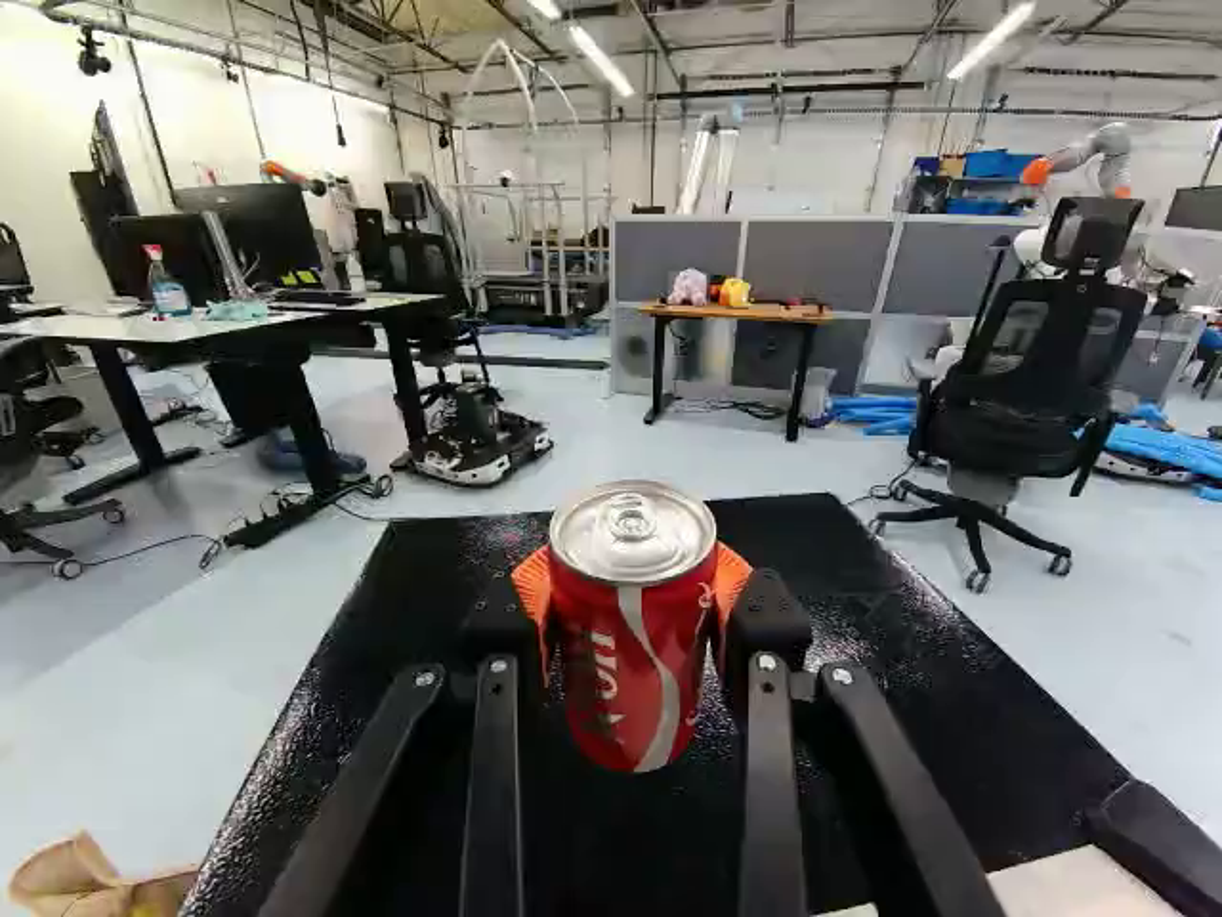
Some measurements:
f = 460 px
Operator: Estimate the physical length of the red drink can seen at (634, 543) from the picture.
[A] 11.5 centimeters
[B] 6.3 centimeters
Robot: [A] 11.5 centimeters
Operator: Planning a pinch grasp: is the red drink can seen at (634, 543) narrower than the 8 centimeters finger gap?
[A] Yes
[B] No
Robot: [A] Yes
